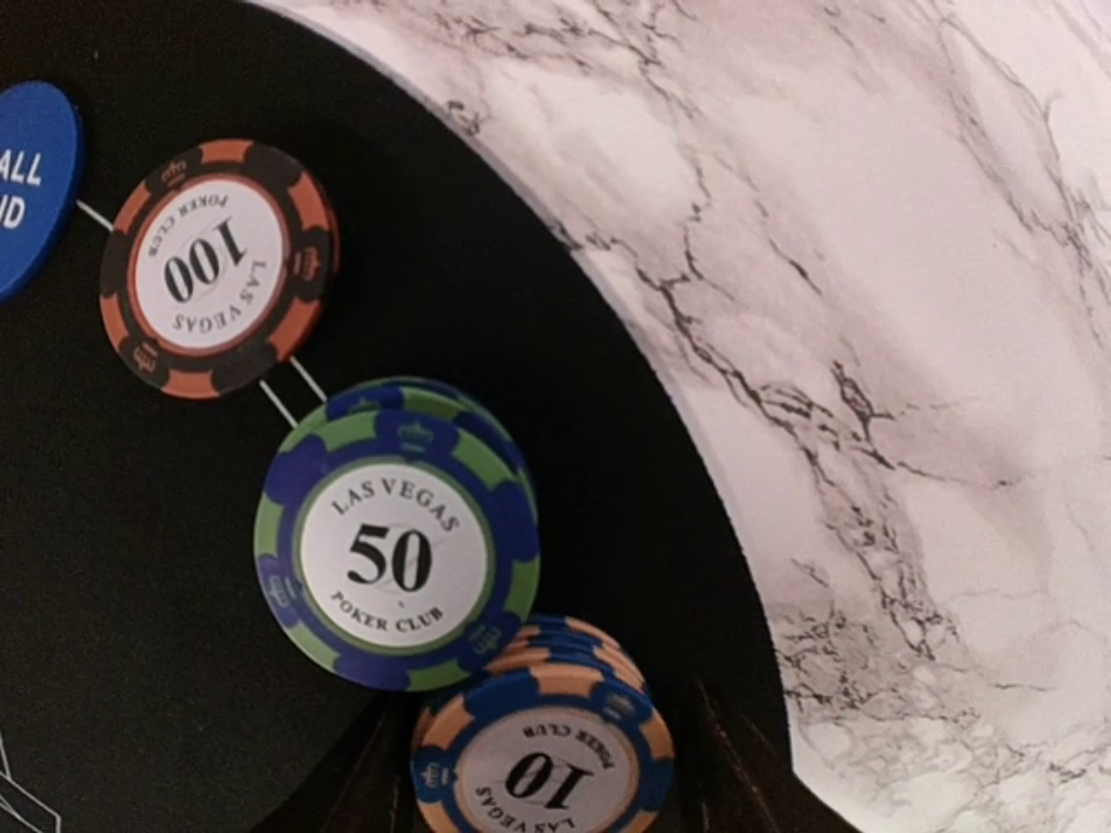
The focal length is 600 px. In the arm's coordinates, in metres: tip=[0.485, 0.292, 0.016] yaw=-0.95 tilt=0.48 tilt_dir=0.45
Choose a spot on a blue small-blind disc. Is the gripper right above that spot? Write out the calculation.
Blue small-blind disc: pixel (52, 120)
Going straight down, the gripper lands at: (547, 715)
Gap right in the image ~ -0.100 m
Gap up in the image ~ 0.112 m
Image right, in the arm's axes = (cos(yaw), sin(yaw)) = (cos(-0.95), sin(-0.95)) = (0.582, -0.813)
Image up, in the arm's axes = (-sin(yaw), cos(yaw)) = (0.813, 0.582)
Move = gap right * image right + gap up * image up = -0.100 * (0.582, -0.813) + 0.112 * (0.813, 0.582) = (0.033, 0.146) m
New position = tip + move = (0.485, 0.292) + (0.033, 0.146) = (0.518, 0.438) m
Length of the move = sqrt(0.033**2 + 0.146**2) = 0.150 m
Lined up (within 0.02 m)? 0.150 >= 0.02, so no
